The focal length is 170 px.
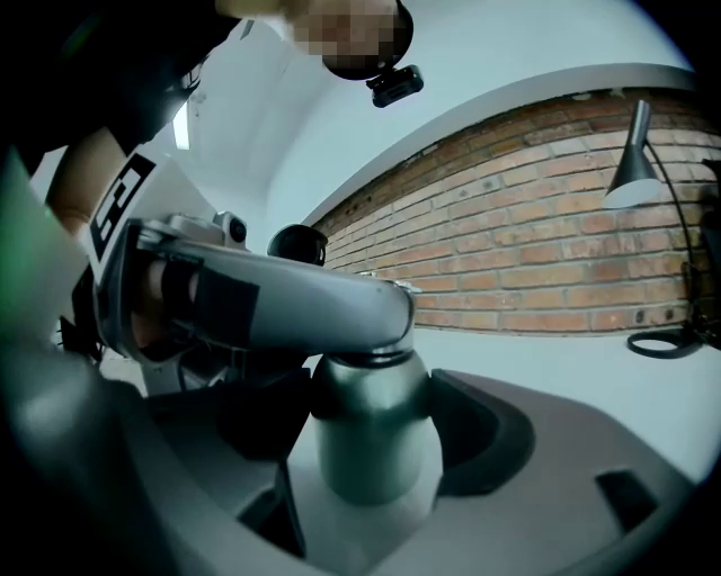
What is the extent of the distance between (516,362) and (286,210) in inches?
76.44

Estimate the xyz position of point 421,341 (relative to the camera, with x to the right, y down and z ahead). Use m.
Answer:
(0.167, 0.166, 0.478)

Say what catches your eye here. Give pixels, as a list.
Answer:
- steel travel cup (372, 450)

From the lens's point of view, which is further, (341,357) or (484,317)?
(484,317)

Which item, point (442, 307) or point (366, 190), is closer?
point (442, 307)

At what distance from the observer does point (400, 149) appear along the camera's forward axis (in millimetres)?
550

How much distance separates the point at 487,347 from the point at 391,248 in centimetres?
52.0

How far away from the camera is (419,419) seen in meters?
0.07

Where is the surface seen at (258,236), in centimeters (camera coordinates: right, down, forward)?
(-199.5, -90.9, 281.8)

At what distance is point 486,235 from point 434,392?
0.53 metres

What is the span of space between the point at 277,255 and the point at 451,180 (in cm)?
68.4

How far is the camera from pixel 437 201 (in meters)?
0.56

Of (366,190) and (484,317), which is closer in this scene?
(484,317)

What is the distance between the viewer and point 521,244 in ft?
1.20

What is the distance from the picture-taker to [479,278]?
457mm

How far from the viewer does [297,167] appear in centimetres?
142.0

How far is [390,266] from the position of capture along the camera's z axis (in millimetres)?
727

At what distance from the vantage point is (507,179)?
1.223 feet
